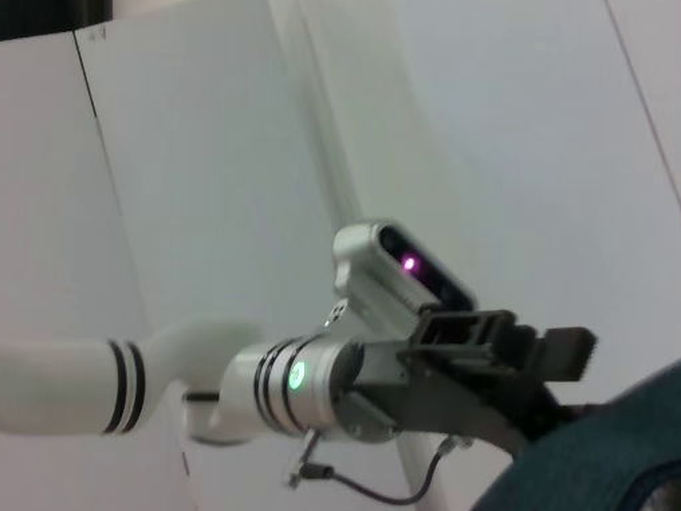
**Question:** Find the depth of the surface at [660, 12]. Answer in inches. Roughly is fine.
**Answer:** About 24 inches

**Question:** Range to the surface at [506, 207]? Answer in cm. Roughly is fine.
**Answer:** About 83 centimeters

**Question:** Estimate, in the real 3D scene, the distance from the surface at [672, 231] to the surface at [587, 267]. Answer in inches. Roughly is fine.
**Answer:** About 4 inches

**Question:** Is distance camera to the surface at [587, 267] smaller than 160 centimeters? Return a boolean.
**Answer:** True

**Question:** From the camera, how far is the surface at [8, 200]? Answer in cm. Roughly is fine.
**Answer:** About 118 centimeters

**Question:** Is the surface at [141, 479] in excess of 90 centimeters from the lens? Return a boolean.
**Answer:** True

